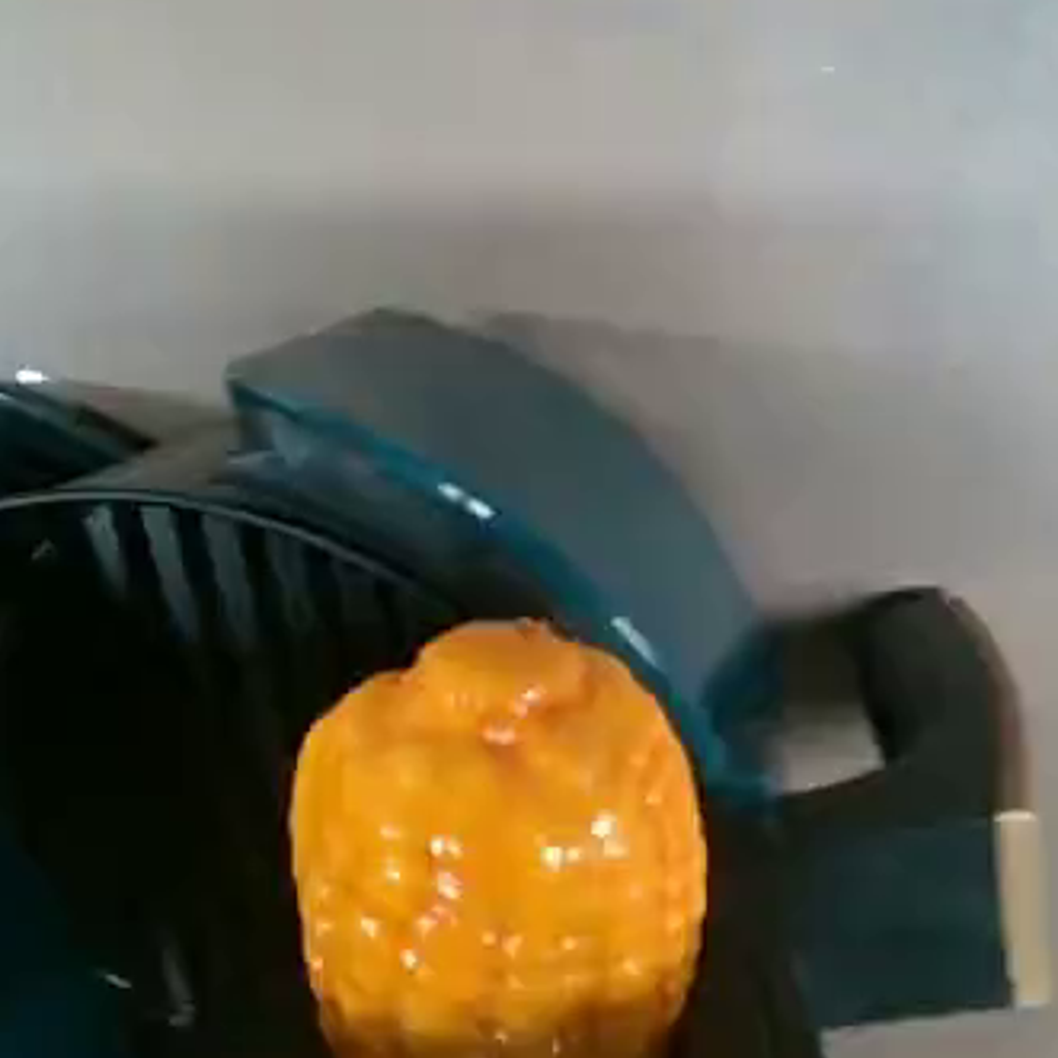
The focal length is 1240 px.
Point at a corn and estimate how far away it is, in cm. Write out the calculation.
Location: (500, 941)
Endpoints: (311, 989), (688, 989)
Size in the image = 688 - 311 = 377 px
Physical size ~ 3.7 cm
Depth = focal length * physical size / size in the image = 1240 * 3.7 / 377 = 12.2 cm
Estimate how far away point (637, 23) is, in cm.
27.1
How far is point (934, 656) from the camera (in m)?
0.254
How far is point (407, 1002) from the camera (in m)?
0.115
